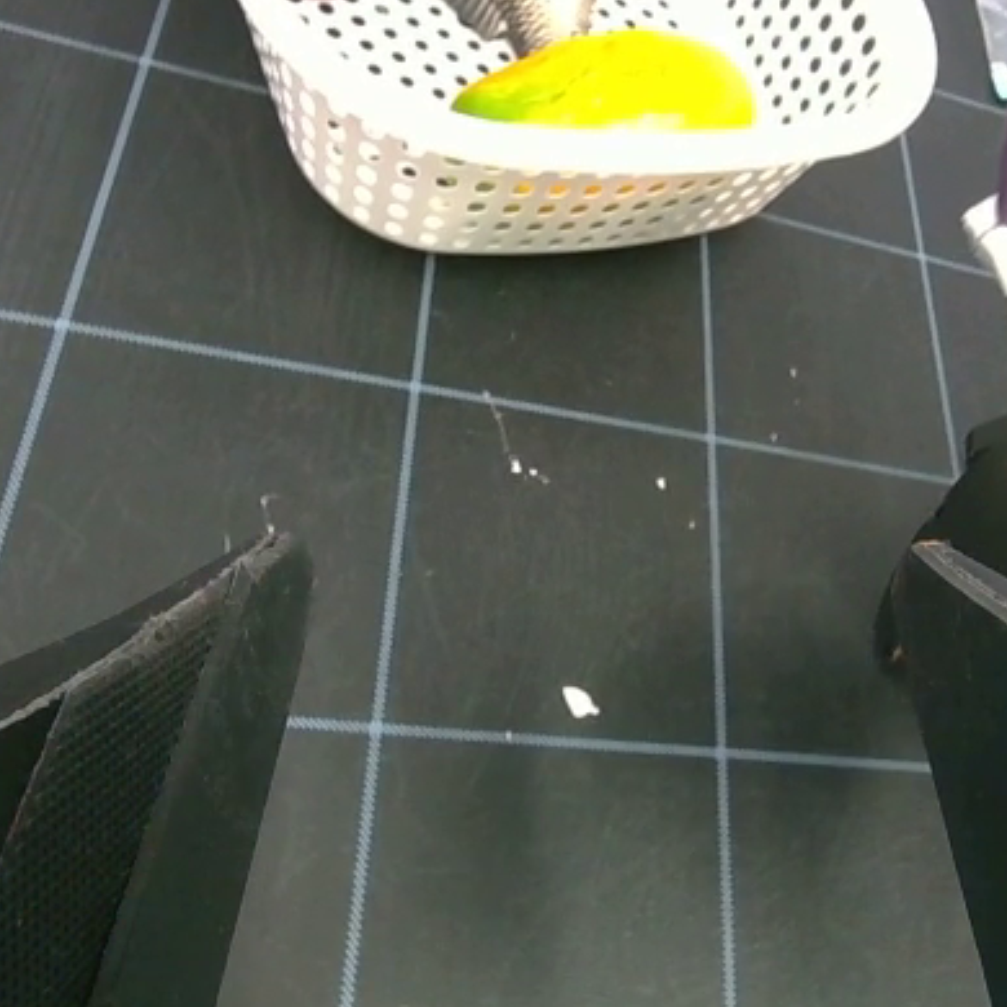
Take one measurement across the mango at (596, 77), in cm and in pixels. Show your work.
Physical span ≈ 8.6 cm
Opposite edges: (492, 74), (748, 82)
Apparent span = √((748 − 492)² + (82 − 74)²) = 256 px
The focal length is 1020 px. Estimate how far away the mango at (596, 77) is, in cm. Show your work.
Distance from the camera = focal length × physical span ÷ apparent span = 1020 × 8.6 ÷ 256 = 34.3 cm
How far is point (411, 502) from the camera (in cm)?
30.8
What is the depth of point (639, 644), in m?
0.315
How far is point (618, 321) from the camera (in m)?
0.365
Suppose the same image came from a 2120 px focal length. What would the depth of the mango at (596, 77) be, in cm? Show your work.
Distance from the camera = focal length × physical span ÷ apparent span = 2120 × 8.6 ÷ 256 = 71.2 cm
